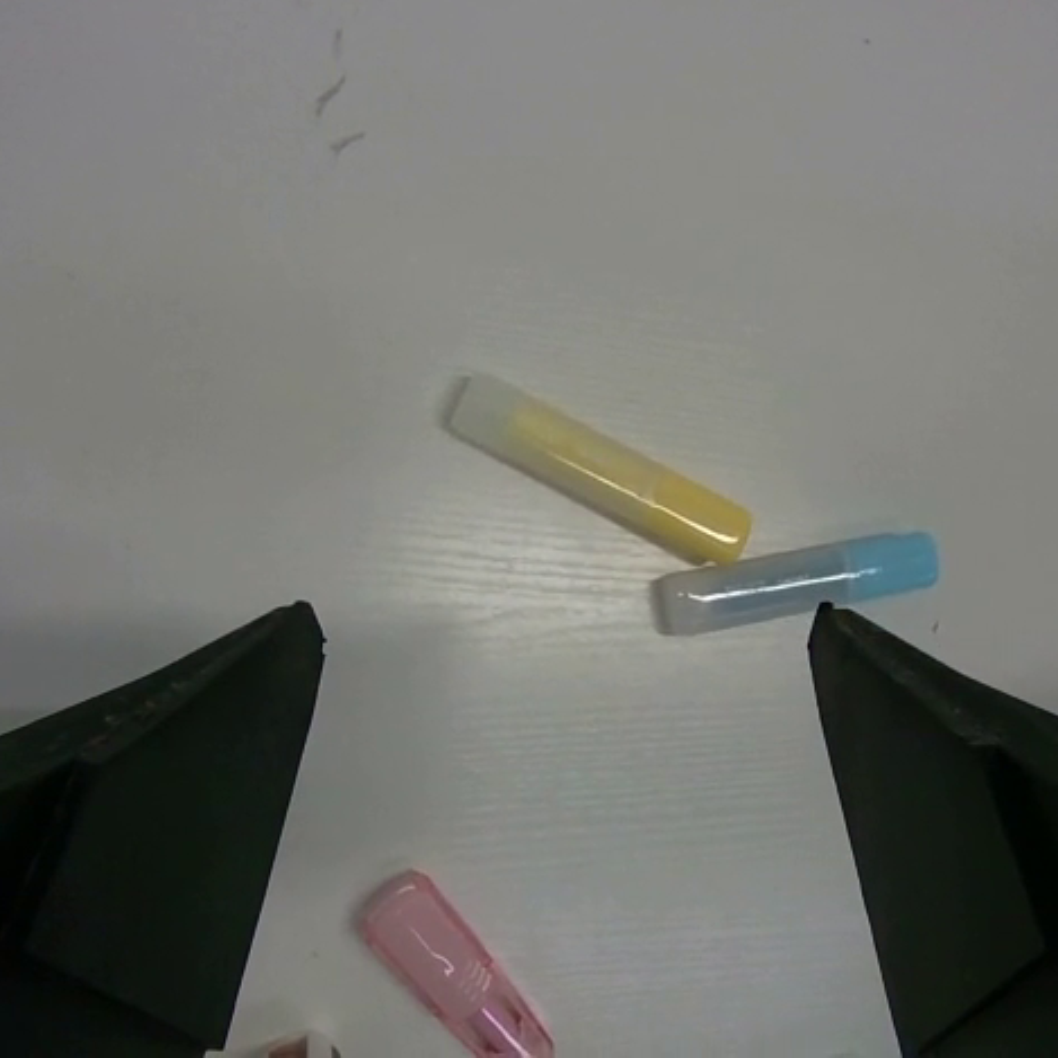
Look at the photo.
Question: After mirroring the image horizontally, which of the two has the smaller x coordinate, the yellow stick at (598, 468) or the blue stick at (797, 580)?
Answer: The blue stick

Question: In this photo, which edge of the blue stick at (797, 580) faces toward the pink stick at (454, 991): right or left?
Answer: Left

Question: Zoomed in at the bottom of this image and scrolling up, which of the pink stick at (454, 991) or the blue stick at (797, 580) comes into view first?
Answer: The pink stick

